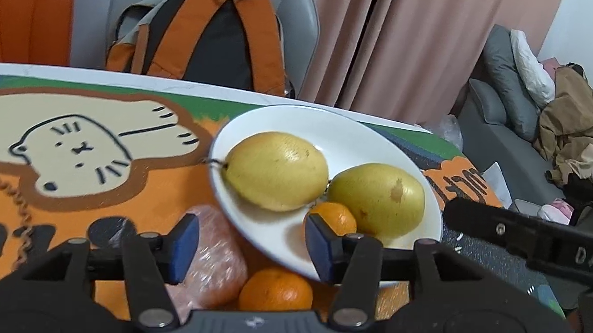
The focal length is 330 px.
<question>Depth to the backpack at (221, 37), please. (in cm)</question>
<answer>Maybe 61.7 centimeters.</answer>
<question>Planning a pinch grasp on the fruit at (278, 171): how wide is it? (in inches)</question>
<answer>I'd estimate 3.0 inches.</answer>
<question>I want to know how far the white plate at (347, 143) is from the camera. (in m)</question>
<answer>Close to 0.333 meters.</answer>
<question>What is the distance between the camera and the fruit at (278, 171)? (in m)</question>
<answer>Approximately 0.228 meters.</answer>
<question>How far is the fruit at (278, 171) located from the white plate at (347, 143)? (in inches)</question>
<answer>It comes to 5.2 inches.</answer>
